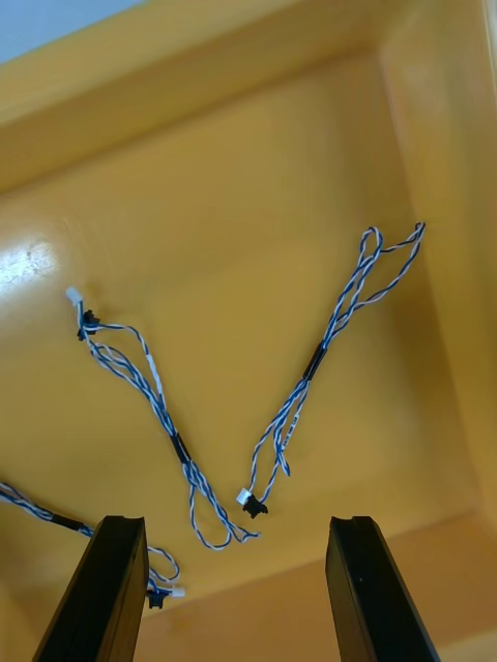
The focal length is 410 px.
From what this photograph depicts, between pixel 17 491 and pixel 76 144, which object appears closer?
pixel 76 144

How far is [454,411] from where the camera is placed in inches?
9.16

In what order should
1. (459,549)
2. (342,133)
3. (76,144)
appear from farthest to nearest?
1. (459,549)
2. (342,133)
3. (76,144)

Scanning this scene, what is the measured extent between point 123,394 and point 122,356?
0.081 ft

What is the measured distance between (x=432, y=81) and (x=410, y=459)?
7.69 inches

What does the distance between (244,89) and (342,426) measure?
0.586ft

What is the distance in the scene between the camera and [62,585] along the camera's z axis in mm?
258

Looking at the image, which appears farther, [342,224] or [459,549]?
[459,549]

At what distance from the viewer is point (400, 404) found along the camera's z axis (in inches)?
9.05

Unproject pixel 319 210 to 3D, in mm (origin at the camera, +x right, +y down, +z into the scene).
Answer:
(39, -58, 197)

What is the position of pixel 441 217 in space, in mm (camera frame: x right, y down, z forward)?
(99, -55, 198)

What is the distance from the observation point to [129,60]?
125mm

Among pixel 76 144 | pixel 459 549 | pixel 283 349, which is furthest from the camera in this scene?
pixel 459 549

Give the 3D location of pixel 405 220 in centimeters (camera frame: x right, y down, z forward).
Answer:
(8.2, -5.4, 20.1)

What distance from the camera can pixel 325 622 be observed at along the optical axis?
9.03 inches

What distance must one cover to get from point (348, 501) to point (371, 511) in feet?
0.06

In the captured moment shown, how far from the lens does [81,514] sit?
0.24 meters

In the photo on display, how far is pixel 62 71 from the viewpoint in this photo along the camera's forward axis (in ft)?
0.40

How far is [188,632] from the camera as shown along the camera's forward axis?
0.25 metres

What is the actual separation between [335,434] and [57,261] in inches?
6.90

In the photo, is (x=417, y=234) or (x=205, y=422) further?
(x=205, y=422)

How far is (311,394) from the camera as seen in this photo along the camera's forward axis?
225 mm

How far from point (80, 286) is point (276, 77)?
5.23 inches
